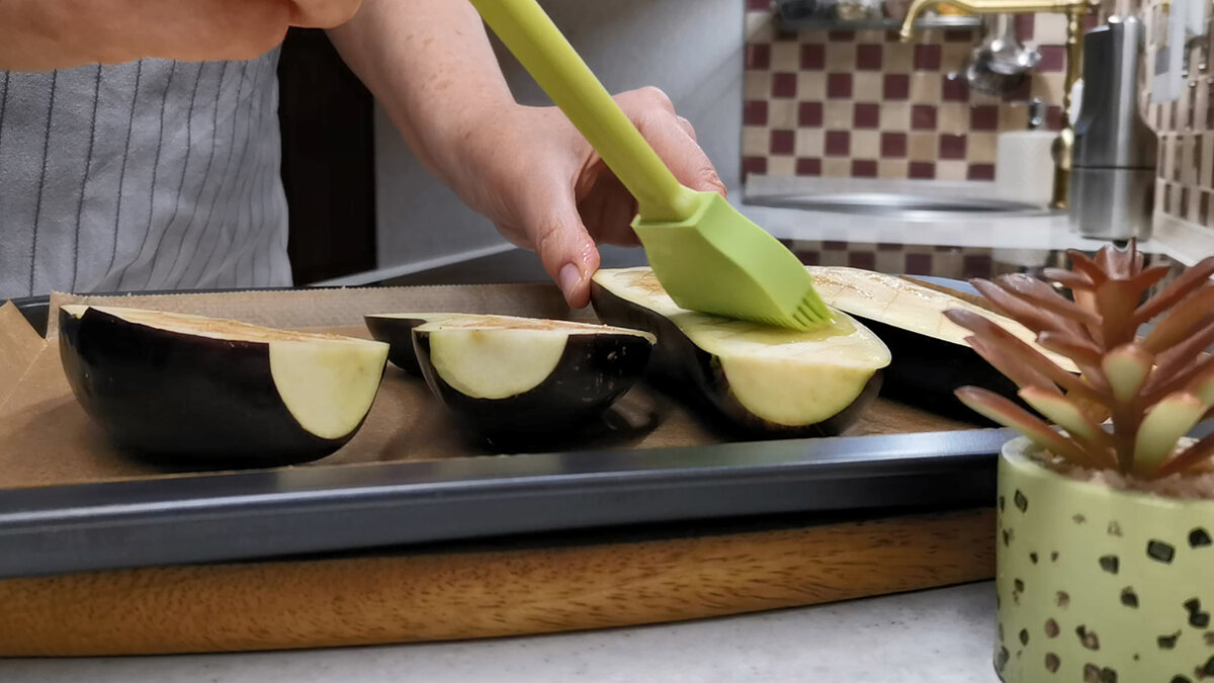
The estimated distance from the eggplant half at x=218, y=386 to the brush head at x=729, y=267 is 18.5 cm.
The object referred to as the brush head is roughly 8.1 cm long.
